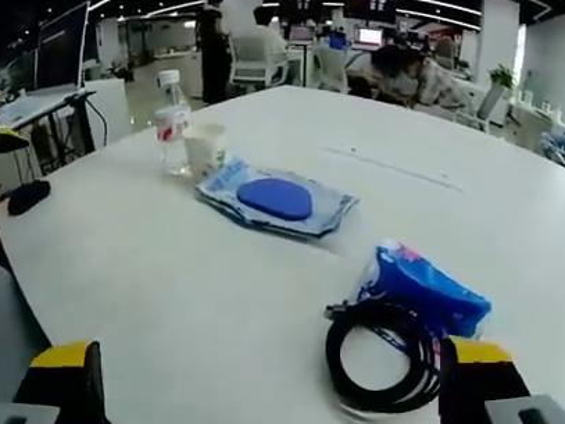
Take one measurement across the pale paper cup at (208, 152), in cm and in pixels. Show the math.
Real size: about 5.8 cm
Edges: (186, 152), (224, 152)
Apparent size = 224 - 186 = 38 px
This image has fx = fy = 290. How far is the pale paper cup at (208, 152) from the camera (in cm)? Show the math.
Distance from the camera = focal length * real size / apparent size = 290 * 5.8 / 38 = 44.3 cm
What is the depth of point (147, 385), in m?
0.19
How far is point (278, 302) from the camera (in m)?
0.27
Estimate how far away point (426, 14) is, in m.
4.18
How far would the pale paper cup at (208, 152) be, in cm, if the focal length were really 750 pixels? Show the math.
Distance from the camera = focal length * real size / apparent size = 750 * 5.8 / 38 = 114.5 cm
